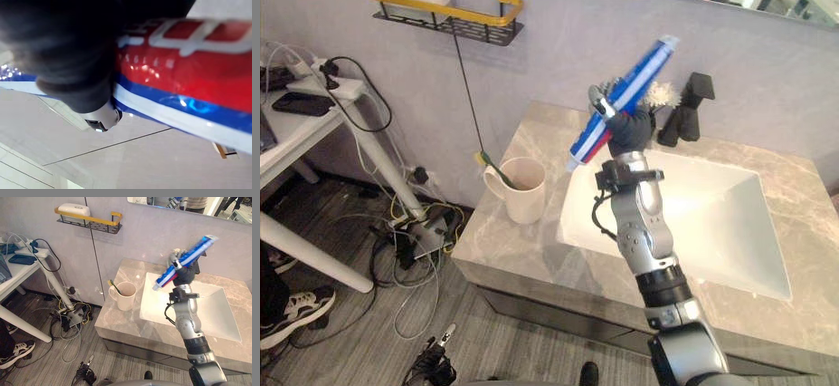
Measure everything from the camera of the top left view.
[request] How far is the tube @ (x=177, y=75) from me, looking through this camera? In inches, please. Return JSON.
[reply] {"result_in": 2.1}
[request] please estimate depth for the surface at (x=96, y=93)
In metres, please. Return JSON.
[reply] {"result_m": 0.068}
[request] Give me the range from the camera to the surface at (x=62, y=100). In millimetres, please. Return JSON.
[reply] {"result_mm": 71}
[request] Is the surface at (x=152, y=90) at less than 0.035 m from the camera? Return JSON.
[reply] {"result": false}
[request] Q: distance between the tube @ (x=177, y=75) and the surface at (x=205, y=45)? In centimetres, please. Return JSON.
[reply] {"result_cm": 1.5}
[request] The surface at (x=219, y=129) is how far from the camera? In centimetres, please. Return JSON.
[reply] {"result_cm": 5.2}
